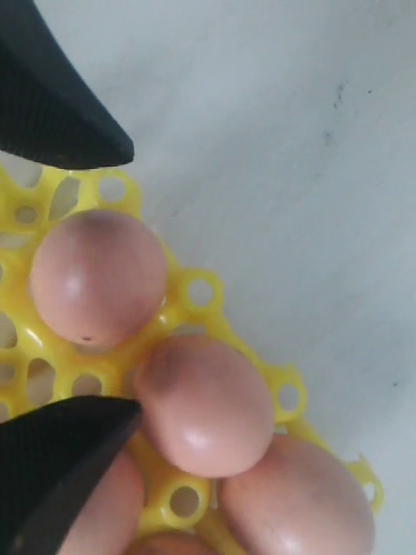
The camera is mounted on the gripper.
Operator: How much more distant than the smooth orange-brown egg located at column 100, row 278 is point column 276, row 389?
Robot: 27 mm, approximately.
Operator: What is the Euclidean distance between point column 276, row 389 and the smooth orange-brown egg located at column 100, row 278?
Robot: Estimated: 72 mm.
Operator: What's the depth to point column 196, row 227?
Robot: The camera is 201 mm from point column 196, row 227.
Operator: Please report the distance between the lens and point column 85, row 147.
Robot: Somewhere near 103 mm.
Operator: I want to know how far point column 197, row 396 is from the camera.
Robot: Approximately 128 mm.
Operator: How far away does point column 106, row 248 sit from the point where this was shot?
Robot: I'd estimate 123 mm.
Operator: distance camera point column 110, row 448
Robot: 97 mm.
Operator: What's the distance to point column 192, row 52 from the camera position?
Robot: About 212 mm from the camera.
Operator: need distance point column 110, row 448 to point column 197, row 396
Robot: Around 35 mm.
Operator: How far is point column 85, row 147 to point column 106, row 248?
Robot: Approximately 31 mm.
